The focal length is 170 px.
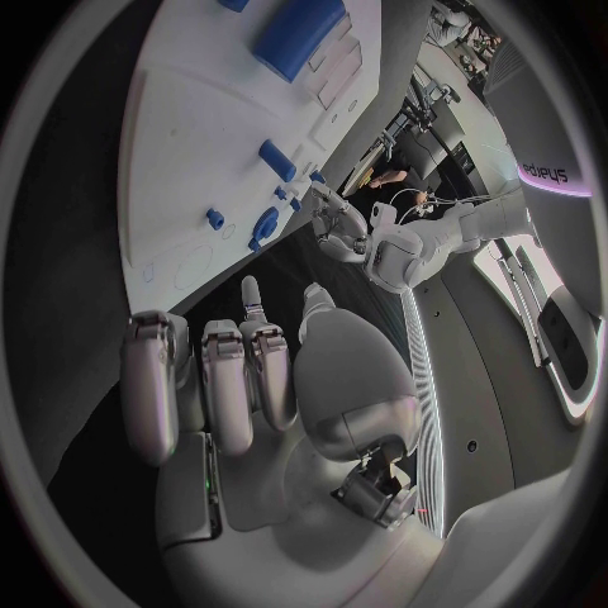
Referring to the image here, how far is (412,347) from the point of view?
1666mm

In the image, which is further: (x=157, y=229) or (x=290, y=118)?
(x=290, y=118)

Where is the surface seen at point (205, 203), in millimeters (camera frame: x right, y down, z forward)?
(-82, -70, 126)

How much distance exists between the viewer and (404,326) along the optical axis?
2.047m

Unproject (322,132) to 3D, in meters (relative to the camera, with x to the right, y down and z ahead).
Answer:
(0.036, -0.212, 0.211)

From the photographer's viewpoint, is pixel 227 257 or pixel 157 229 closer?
pixel 157 229

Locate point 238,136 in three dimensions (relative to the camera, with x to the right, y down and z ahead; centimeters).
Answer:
(-4.7, -10.5, 10.4)

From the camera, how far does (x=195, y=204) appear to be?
0.380 ft

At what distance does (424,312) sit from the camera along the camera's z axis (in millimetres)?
1821

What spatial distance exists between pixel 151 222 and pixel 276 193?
210mm

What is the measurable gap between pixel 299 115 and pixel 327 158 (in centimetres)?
21.2

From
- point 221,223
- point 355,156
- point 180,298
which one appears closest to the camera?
point 221,223

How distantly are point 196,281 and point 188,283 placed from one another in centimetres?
2.2

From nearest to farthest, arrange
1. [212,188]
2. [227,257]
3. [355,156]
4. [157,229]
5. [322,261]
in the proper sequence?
[157,229] < [212,188] < [227,257] < [355,156] < [322,261]

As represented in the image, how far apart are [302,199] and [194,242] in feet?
1.114

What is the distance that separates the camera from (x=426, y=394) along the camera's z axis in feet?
3.968

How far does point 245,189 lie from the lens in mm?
165

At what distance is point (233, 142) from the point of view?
104 millimetres

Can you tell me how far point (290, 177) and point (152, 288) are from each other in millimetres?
170

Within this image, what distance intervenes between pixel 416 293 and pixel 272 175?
260.1cm

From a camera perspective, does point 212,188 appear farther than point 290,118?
No

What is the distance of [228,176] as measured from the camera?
128 millimetres

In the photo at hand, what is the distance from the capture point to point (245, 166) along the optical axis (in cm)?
13.7
